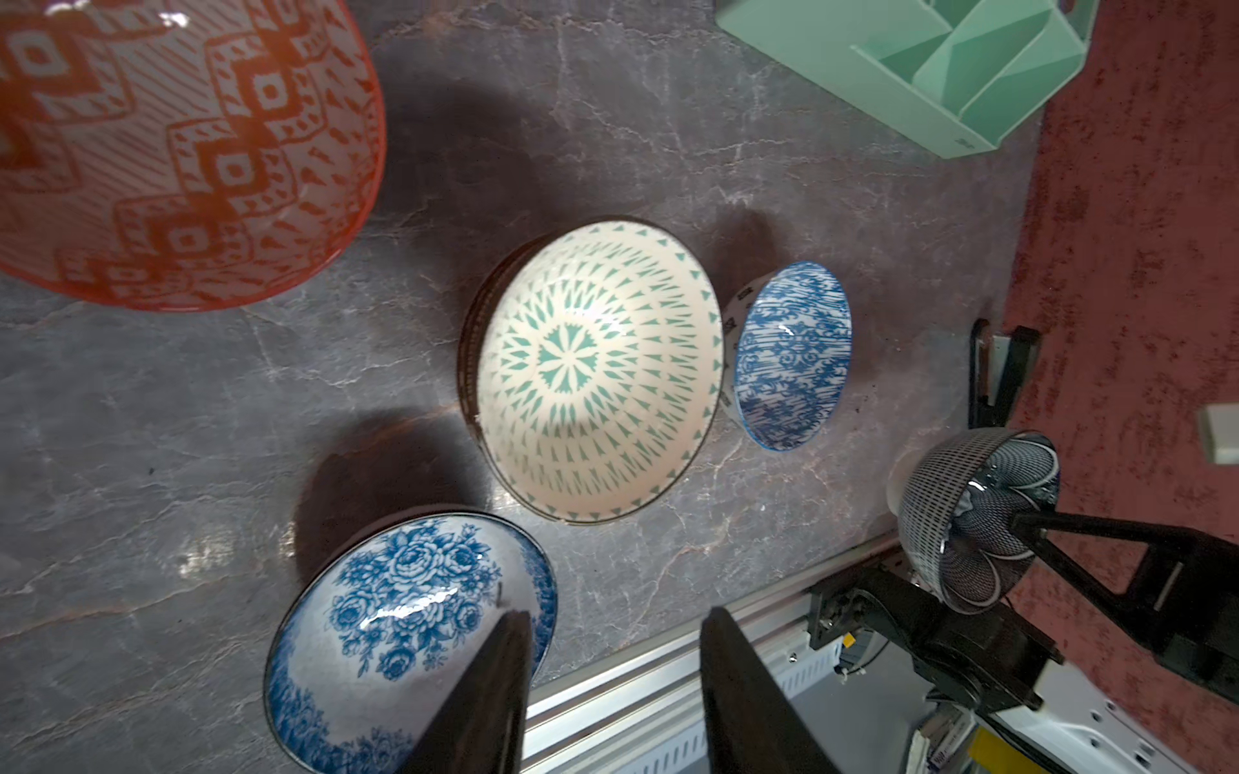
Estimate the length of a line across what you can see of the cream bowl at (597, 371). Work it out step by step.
Actual size ≈ 11.3 cm
Edge pixels: (552, 235), (637, 510)
Size in pixels = √((637 − 552)² + (510 − 235)²) = 288 px
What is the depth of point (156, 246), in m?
0.149
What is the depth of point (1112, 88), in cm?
52.8
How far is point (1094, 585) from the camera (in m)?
0.262
